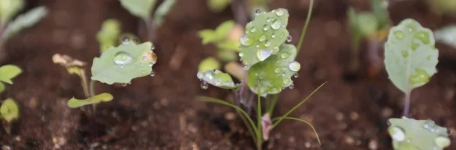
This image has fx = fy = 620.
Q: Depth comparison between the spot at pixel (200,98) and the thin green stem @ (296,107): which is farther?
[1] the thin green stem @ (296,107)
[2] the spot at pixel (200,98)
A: [2]
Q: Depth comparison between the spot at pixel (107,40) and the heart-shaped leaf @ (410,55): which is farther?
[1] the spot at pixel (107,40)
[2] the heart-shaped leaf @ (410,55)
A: [1]
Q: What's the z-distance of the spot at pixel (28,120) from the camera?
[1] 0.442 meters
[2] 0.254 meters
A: [2]
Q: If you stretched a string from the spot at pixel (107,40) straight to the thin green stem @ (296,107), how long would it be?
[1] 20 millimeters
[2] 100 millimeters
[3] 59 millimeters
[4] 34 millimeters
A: [2]
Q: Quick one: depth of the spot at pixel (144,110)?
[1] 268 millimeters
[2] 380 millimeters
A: [1]
